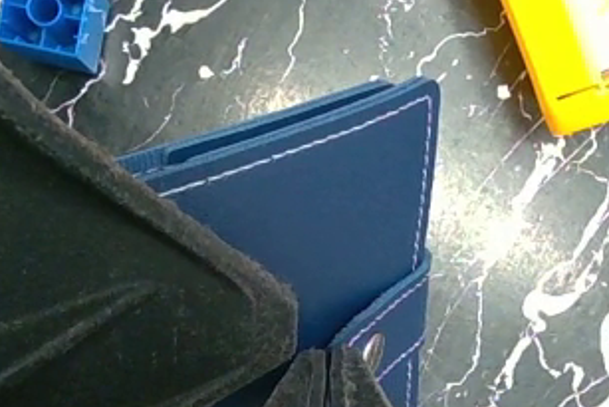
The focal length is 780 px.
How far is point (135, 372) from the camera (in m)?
0.109
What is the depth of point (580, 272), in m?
0.370
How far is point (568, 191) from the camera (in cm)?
36.8
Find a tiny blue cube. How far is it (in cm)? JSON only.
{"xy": [54, 8], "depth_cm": 30.7}
